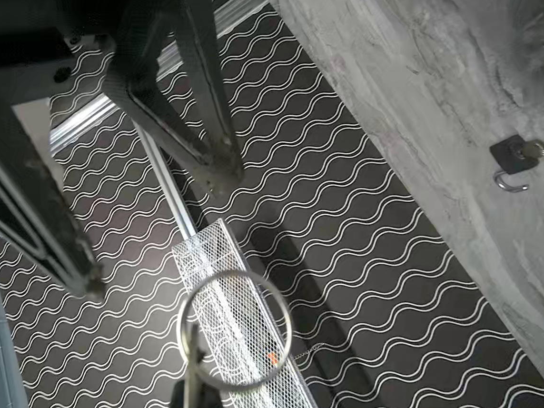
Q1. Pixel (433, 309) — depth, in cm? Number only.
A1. 62.3

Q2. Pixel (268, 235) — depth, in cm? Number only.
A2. 68.4

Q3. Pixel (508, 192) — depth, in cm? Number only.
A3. 41.2

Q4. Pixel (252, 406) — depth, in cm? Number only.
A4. 49.1

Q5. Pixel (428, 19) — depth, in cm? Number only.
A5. 38.1

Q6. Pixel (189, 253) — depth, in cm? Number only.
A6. 55.2

